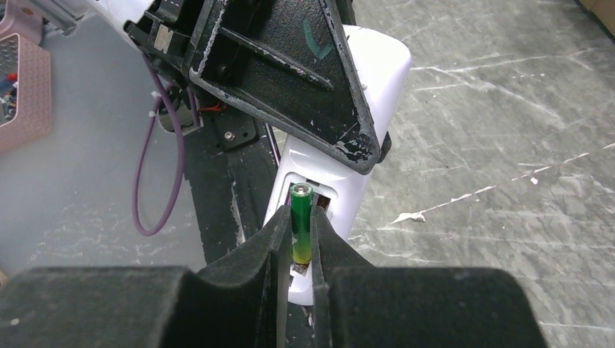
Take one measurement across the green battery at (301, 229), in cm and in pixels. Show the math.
Physical size ~ 3.8 cm
Edges: (301, 183), (301, 264)
Size in the image = 264 - 183 = 81 px
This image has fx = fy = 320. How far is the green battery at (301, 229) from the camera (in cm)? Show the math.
Distance = focal length * physical size / size in the image = 320 * 3.8 / 81 = 15.0 cm
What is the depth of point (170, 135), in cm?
44.6
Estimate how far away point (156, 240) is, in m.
0.41
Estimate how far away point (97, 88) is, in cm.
50.6
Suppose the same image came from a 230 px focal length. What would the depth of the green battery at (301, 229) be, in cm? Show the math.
Distance = focal length * physical size / size in the image = 230 * 3.8 / 81 = 10.8 cm
